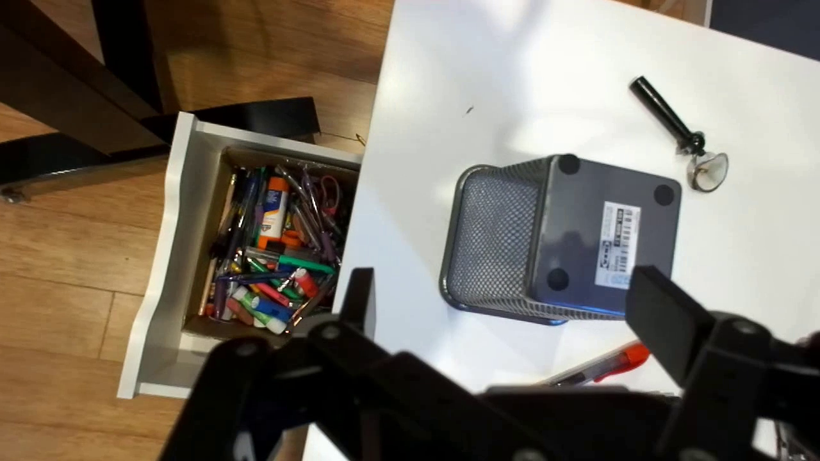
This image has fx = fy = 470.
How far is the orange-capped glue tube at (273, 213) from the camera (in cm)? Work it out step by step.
Real span ≈ 8.7 cm
Opposite edges: (269, 241), (280, 177)
Span in the image = √((280 - 269)² + (241 - 177)²) = 65 px
Depth = focal length × real span / span in the image = 470 × 8.7 / 65 = 62.9 cm
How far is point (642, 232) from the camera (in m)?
0.22
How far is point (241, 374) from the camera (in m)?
0.10
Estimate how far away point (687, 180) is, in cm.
34.7
